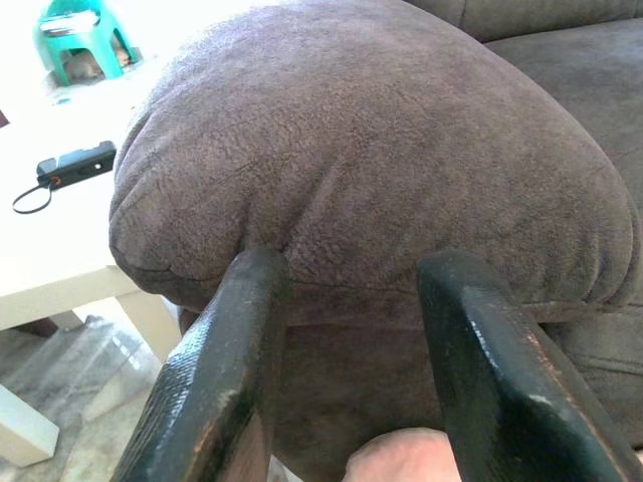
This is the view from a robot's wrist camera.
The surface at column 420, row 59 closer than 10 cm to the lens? No
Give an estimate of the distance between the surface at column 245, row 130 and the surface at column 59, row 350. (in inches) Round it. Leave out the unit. 34
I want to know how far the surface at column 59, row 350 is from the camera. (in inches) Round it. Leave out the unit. 32
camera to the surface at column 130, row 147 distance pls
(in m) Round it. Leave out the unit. 0.16
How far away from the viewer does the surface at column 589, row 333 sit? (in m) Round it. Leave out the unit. 0.24
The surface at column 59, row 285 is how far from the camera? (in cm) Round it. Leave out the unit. 43
